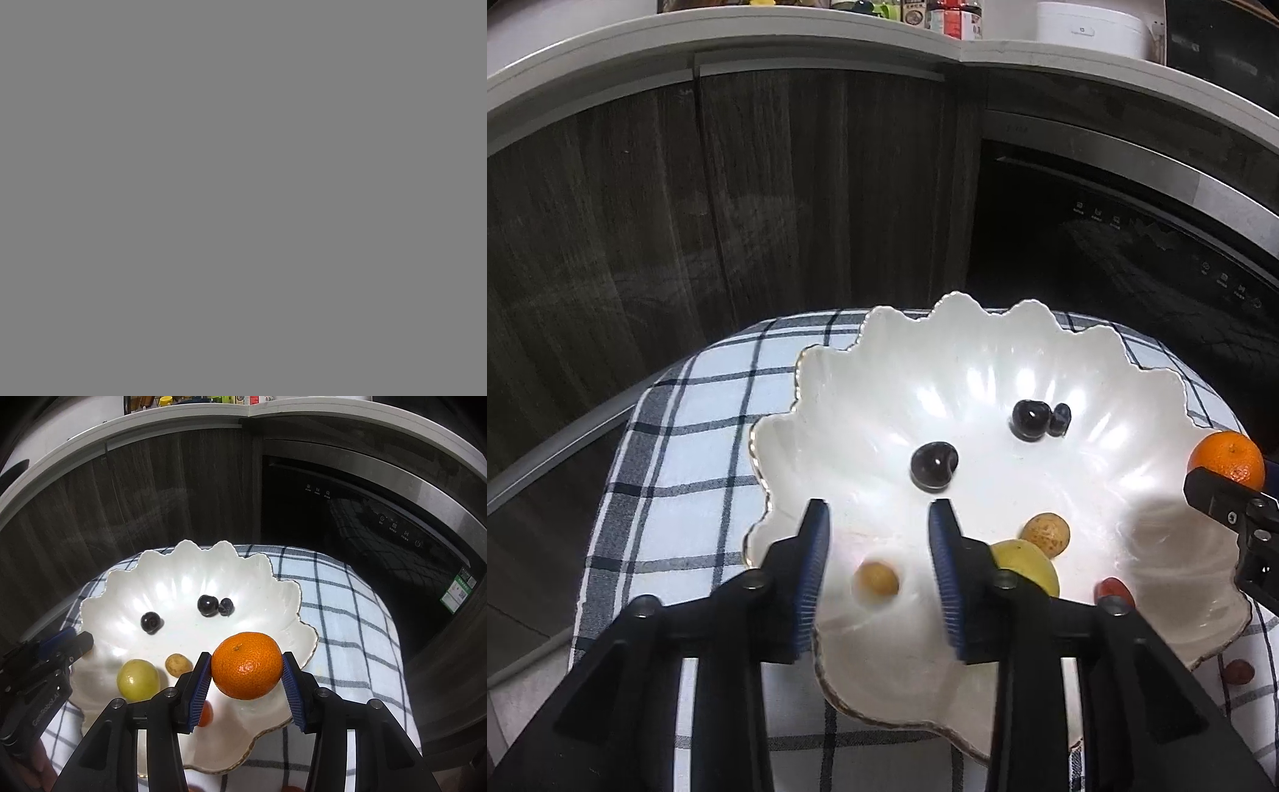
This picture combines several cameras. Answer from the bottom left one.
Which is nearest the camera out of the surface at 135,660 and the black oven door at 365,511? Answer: That would be the surface at 135,660.
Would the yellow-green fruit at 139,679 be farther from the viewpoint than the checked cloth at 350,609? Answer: nope
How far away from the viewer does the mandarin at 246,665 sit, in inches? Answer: I'd say 3.9 inches.
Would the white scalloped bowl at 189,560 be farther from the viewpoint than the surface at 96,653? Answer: yep
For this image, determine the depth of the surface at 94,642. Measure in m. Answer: 0.185 metres.
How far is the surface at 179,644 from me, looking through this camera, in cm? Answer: Maybe 22.2 centimetres.
